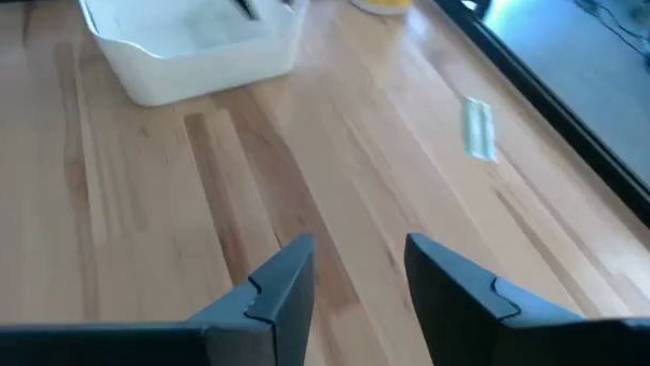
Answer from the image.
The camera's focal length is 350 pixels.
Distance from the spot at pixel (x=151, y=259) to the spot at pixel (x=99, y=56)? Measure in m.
Approximately 0.248 m
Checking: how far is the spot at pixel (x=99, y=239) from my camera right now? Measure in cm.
Approximately 27.2 cm
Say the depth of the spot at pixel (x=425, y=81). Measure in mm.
Approximately 435 mm
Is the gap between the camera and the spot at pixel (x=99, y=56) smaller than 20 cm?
No
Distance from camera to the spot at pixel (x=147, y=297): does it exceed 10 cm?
Yes
